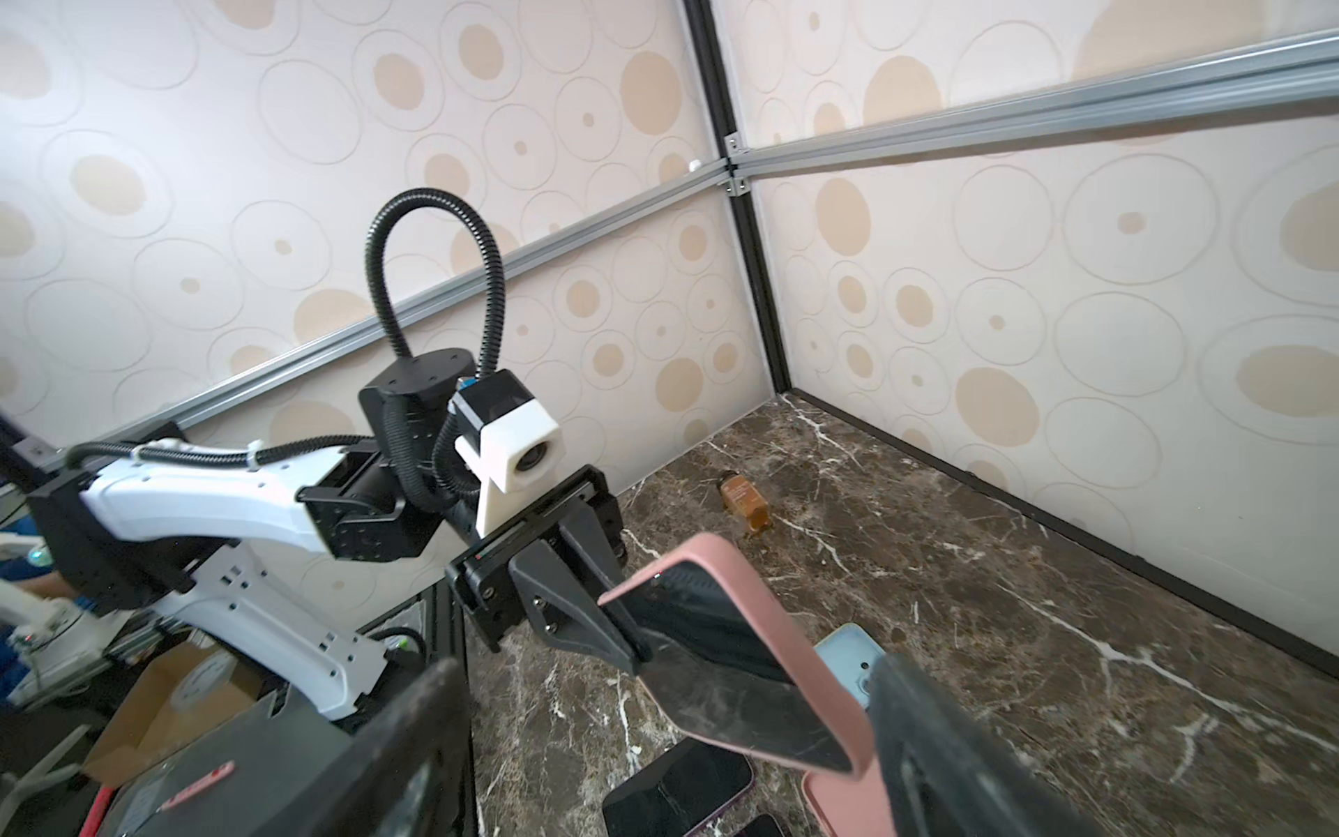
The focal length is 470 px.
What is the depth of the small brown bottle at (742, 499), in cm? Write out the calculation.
True size ≈ 10.2 cm
Edges: (721, 477), (769, 527)
Size in the image = √((769 − 721)² + (527 − 477)²) = 69 px
Depth = focal length × true size / size in the image = 470 × 10.2 / 69 = 69.5 cm
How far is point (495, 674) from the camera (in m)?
0.65
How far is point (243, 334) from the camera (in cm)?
62.5
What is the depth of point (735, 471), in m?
0.82
